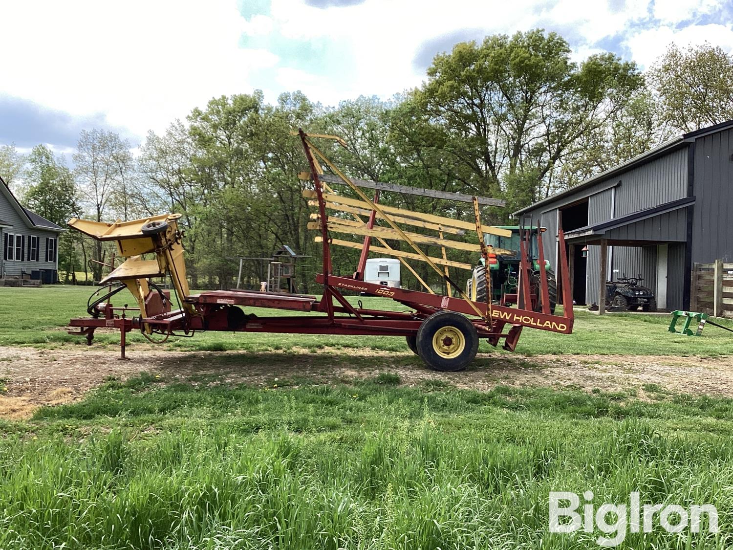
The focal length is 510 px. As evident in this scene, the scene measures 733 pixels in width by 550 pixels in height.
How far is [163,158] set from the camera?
44875 mm

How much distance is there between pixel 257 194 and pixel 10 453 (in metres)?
38.4

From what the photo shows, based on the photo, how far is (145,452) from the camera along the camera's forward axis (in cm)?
323

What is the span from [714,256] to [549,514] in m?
20.3

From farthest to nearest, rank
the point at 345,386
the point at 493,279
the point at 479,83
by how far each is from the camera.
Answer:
the point at 479,83 → the point at 493,279 → the point at 345,386

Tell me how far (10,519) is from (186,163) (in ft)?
152

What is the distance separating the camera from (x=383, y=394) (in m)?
5.62

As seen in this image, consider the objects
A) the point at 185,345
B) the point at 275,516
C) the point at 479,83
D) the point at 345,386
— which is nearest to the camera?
the point at 275,516

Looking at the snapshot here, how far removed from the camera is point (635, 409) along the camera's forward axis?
5.33 m

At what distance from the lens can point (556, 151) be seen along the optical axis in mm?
39344

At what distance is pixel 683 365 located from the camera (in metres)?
8.34

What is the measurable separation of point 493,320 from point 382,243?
6.89 ft

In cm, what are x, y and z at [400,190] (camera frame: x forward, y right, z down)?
(739, 49, -121)

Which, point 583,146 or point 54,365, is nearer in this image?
point 54,365

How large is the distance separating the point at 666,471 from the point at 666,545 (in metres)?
0.79

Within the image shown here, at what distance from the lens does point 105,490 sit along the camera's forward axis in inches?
99.0

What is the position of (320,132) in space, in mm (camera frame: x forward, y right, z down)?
(38875, -3451, -10776)

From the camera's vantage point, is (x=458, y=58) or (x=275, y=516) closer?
(x=275, y=516)

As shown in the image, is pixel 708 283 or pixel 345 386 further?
pixel 708 283

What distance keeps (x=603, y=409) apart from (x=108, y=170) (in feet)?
164

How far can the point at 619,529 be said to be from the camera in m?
2.31

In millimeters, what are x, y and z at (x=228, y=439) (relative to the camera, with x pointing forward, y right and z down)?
(3492, -933, 1117)

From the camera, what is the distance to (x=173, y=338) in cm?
1025
